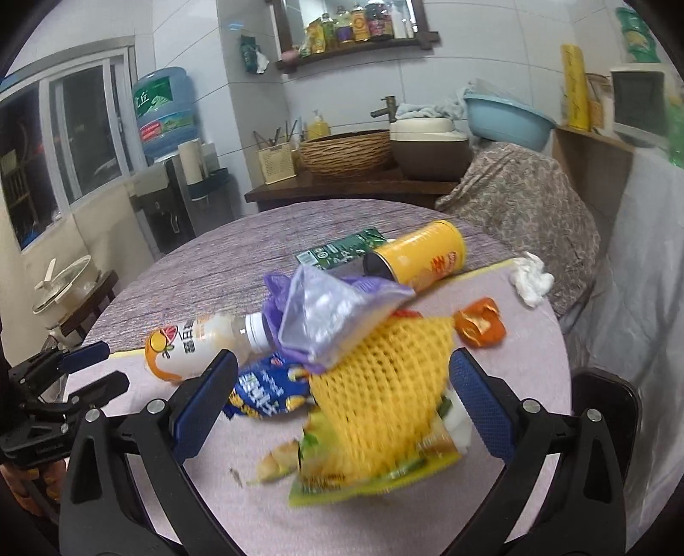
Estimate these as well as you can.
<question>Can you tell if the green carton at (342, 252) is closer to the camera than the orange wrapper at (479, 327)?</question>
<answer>No.</answer>
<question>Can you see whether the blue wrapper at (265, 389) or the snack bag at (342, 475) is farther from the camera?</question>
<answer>The blue wrapper is the farther one.</answer>
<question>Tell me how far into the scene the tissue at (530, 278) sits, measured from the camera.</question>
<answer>Around 25.6 cm.</answer>
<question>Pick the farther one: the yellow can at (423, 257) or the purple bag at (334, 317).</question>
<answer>The yellow can, by depth.</answer>
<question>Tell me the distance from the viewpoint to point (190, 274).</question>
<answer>I'd say 44.9 cm.</answer>
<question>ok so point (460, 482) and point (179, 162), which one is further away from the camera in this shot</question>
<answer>Looks like point (179, 162).</answer>
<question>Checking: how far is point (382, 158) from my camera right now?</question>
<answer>Point (382, 158) sits about 81.8 cm away.</answer>
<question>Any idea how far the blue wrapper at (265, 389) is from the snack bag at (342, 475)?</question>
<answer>8.4 cm</answer>
